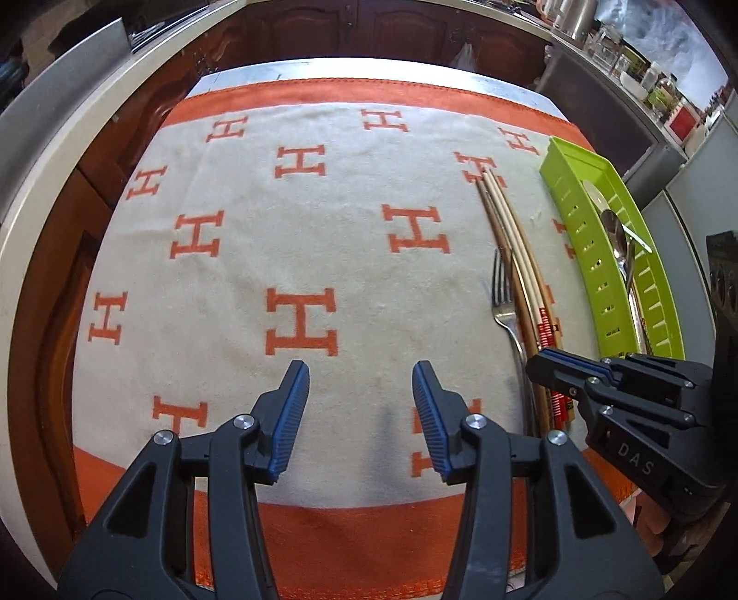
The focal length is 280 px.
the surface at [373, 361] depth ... 17.1 centimetres.
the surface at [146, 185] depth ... 22.1 centimetres.
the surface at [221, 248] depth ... 19.6 centimetres.
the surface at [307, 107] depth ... 27.5 centimetres.
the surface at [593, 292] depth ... 19.2 centimetres.
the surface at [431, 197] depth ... 22.7 centimetres.
